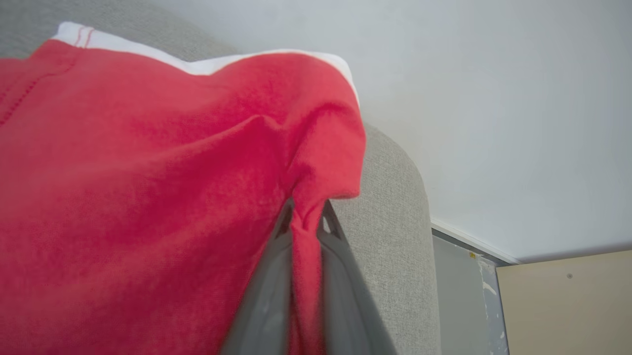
By how much does the camera's distance to the spot at (476, 63) exceed its distance to the spot at (382, 247) (m)? Reply in plain English.
Around 0.097 m deeper.
Let me know the depth of the spot at (440, 90). Give it in m. Reply in plain English.
0.331 m or so.
Which of these two is further from the camera: the spot at (555, 171), the spot at (408, 97)? Reply in plain English.
I think the spot at (555, 171).
I'd like the distance from the camera to the spot at (546, 109). Give it in m. Reply in plain English.
Close to 0.323 m.
What's the range from the camera to the spot at (573, 16) (m)? Reply in plain English.
I'd estimate 0.232 m.
Please give distance of the spot at (440, 90) from the spot at (408, 97). Give it in m. Reply in plain English.
Approximately 0.042 m.
